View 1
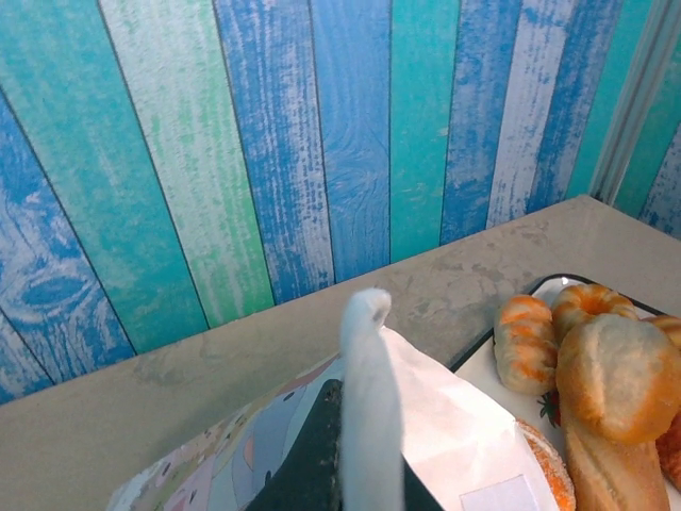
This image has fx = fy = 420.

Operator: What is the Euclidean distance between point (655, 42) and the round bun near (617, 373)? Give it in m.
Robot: 0.578
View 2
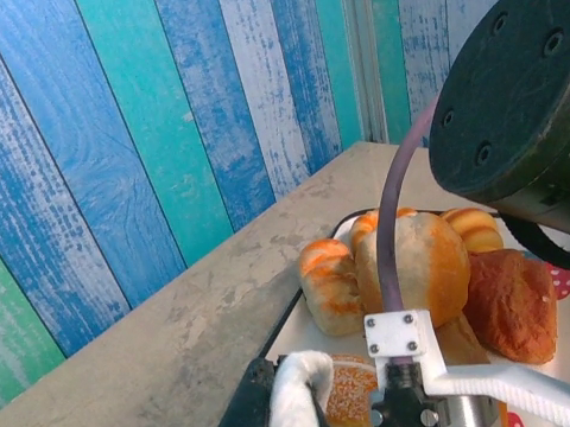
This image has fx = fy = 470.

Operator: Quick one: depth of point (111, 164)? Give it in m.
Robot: 0.544
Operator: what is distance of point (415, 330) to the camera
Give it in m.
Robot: 0.157
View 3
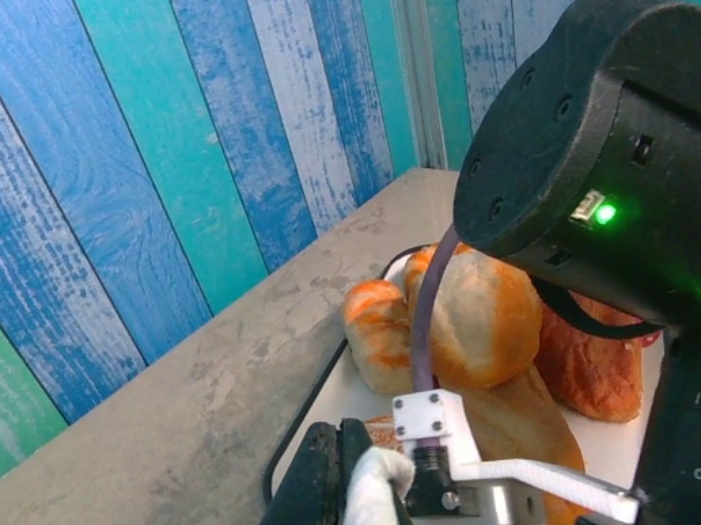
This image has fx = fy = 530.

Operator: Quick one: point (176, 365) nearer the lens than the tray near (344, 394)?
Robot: no
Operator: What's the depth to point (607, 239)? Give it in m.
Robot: 0.114
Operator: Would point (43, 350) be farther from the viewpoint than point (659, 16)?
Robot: yes
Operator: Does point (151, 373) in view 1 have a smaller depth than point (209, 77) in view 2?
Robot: yes
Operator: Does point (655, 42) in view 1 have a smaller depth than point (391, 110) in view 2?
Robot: yes
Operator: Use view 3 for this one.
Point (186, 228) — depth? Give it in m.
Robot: 0.584
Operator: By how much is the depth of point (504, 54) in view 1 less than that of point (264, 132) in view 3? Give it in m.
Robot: 0.093
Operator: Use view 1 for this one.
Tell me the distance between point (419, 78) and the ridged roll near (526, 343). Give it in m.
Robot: 0.336
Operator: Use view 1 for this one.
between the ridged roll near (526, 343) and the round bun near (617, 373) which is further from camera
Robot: ridged roll
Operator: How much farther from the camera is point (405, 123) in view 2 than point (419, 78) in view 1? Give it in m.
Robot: 0.351
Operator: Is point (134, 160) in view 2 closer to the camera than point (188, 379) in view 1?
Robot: no
